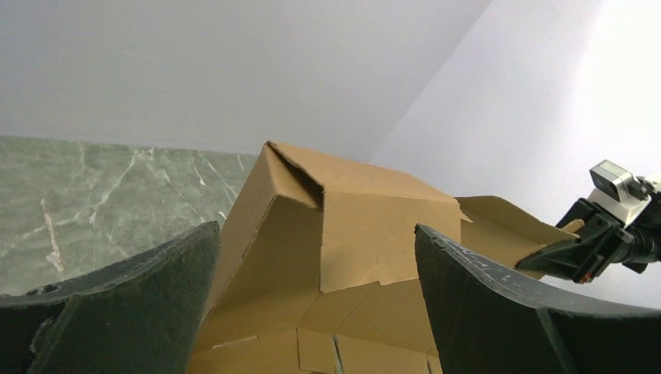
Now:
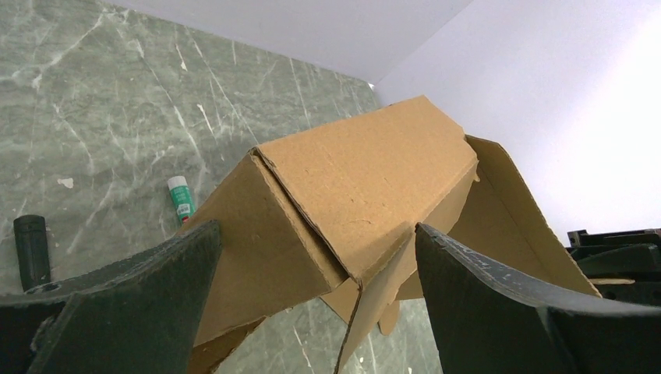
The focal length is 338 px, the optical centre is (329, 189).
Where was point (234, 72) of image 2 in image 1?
[243, 178]
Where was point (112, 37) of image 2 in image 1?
[144, 171]
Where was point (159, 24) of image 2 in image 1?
[178, 153]
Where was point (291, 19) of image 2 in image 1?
[283, 126]
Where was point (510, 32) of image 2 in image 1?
[469, 97]
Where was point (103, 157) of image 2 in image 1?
hidden
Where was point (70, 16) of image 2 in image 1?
[111, 162]
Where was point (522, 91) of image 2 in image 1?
[495, 141]
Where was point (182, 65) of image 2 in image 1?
[200, 182]
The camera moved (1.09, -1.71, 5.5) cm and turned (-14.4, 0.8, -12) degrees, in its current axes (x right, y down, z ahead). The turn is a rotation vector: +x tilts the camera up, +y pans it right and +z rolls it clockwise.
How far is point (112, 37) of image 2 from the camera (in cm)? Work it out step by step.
Match in image 1: (144, 171)
Lens distortion: small
Corrected for the turn = (144, 171) rotated by (14.4, -0.8, 12) degrees = (144, 40)
Disparity in x = 144 - 112 = 32 px
Pixels from centre = 144 - 329 = -185 px
Depth = (focal length * move right - pixels from centre * move ahead) / disparity = (338 * 1.09 - (-185) * 5.5) / 32 = (368.42 - (-1017.5)) / 32 = 1385.92 / 32 = 43.3 cm
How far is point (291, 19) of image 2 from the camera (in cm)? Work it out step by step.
Match in image 1: (283, 126)
Lens distortion: small
Corrected for the turn = (283, 126) rotated by (14.4, -0.8, 12) degrees = (299, 22)
Disparity in x = 299 - 291 = 8 px, too small to triangulate
Estimated depth: about 63.7 cm
